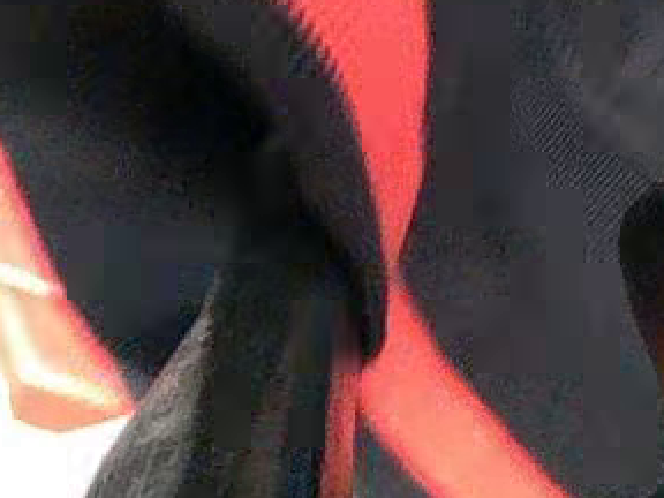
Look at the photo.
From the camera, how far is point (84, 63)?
9.5 cm
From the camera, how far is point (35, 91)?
9.9 cm
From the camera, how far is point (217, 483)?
6.2 cm
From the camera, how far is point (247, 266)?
7.7 cm
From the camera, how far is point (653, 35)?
17.6 cm
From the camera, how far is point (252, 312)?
7.3 cm
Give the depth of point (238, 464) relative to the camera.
6.3 cm
